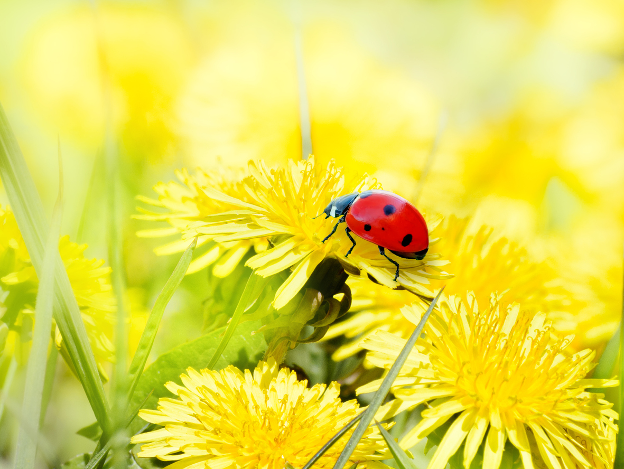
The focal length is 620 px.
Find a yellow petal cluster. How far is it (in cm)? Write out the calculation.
Location: (307, 231)
Edges: (204, 191), (450, 275)
Apparent size = sqrt((450 - 204)**2 + (275 - 191)**2) = 260 px
Actual size ~ 2.0 cm
Distance from the camera = focal length * actual size / apparent size = 620 * 2.0 / 260 = 4.8 cm
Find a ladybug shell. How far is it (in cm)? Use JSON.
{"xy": [388, 221], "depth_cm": 4.8}
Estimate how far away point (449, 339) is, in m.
0.044
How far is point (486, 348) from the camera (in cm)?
4.4
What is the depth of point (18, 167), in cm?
4.2
